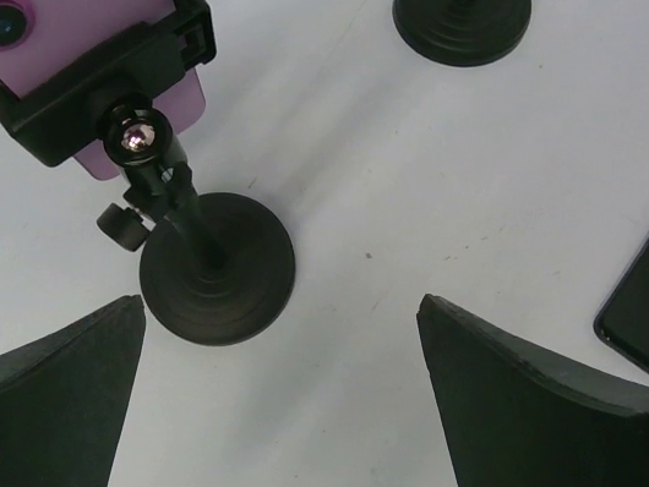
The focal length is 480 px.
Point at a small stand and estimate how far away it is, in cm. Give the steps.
Location: (462, 10)
Edge pixels: (393, 11), (530, 11)
Size in pixels = 530 - 393 = 137 px
Real size ~ 11.1 cm
Depth = focal length * real size / size in pixels = 480 * 11.1 / 137 = 38.9 cm
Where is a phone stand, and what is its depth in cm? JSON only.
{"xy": [217, 267], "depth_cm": 33.5}
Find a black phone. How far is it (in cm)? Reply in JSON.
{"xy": [633, 323], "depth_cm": 31.8}
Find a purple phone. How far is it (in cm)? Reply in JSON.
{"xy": [26, 14], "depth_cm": 14.7}
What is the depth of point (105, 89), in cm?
17.7
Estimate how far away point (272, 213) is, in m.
0.355
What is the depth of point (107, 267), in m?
0.359
